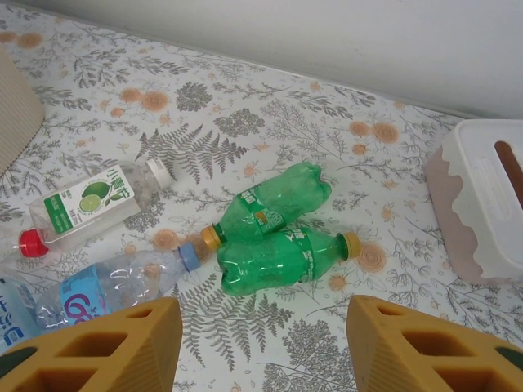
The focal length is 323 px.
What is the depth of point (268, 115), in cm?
49.7
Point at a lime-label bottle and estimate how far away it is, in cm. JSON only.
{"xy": [81, 204], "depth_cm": 37.1}
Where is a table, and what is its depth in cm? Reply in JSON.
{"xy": [270, 115], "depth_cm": 49.7}
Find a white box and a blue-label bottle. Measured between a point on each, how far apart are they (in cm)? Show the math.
White box: pixel (482, 196), depth: about 34.9 cm
Blue-label bottle: pixel (106, 290), depth: about 32.3 cm
Gap across the image: about 40.9 cm
Depth gap = 34.9 - 32.3 = 2.6 cm
Total distance = sqrt(gap across the image^2 + depth gap^2) = sqrt(40.9^2 + 2.6^2) = 41.0 cm
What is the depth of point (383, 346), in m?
0.07
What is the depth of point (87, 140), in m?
0.46
